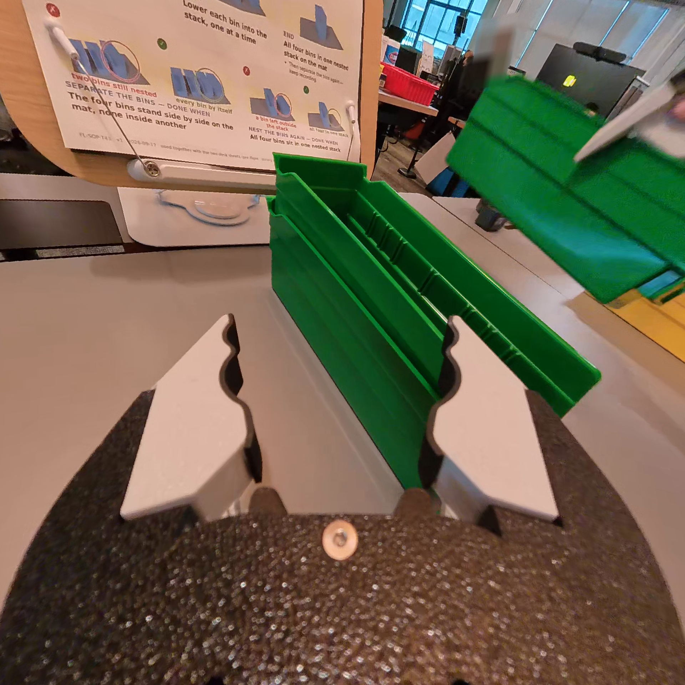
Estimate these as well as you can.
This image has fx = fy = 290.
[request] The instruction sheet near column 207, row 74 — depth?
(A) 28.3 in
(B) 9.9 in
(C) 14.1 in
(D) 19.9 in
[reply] (B) 9.9 in
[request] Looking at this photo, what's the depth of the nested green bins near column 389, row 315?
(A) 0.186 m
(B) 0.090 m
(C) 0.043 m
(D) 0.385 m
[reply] (A) 0.186 m
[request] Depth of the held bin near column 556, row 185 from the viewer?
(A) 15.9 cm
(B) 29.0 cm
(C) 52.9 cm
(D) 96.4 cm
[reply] (B) 29.0 cm
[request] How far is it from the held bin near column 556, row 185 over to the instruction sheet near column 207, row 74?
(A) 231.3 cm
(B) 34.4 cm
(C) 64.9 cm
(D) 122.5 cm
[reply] (B) 34.4 cm
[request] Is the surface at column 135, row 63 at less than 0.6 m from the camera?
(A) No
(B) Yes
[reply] (B) Yes
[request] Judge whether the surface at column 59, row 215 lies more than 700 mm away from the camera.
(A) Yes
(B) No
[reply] (B) No
